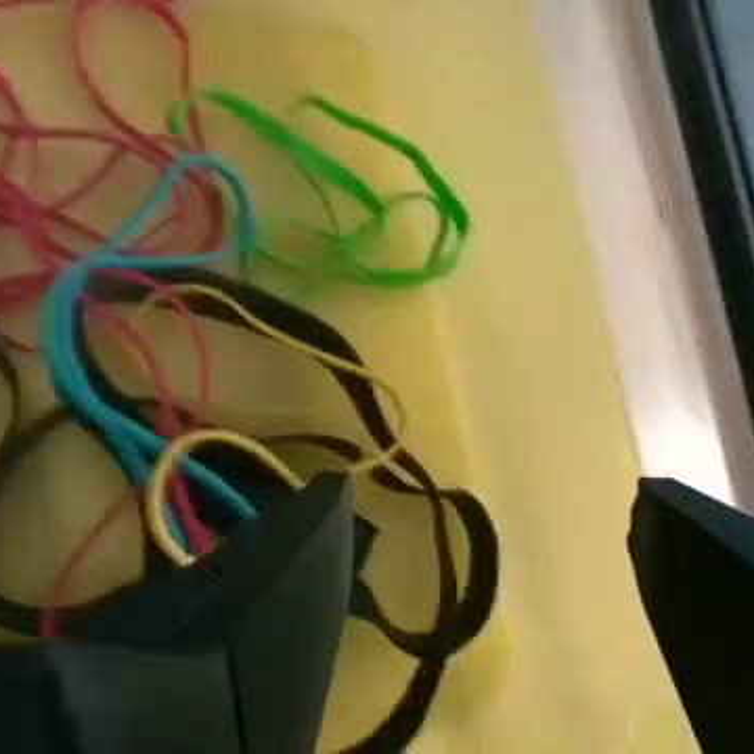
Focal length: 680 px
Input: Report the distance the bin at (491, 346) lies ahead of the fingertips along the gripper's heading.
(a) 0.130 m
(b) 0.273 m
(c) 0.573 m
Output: a
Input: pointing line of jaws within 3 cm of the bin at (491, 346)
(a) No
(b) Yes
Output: b
